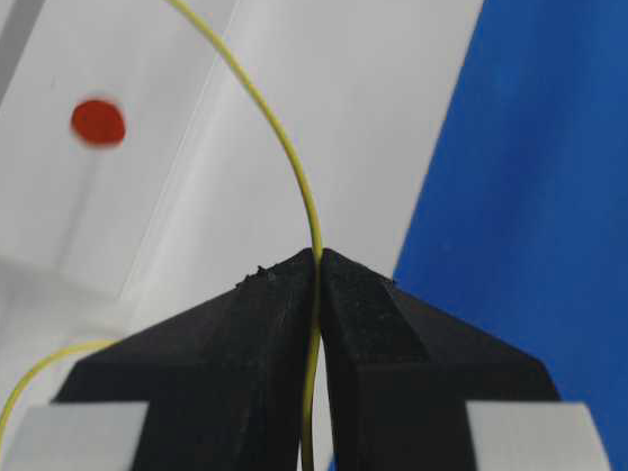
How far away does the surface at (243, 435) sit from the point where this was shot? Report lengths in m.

I'd say 0.067 meters.

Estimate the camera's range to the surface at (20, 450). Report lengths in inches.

It's about 2.6 inches away.

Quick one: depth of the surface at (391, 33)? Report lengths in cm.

It's about 26.4 centimeters away.

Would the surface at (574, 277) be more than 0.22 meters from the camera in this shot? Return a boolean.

true

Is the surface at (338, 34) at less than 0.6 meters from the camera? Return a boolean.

true

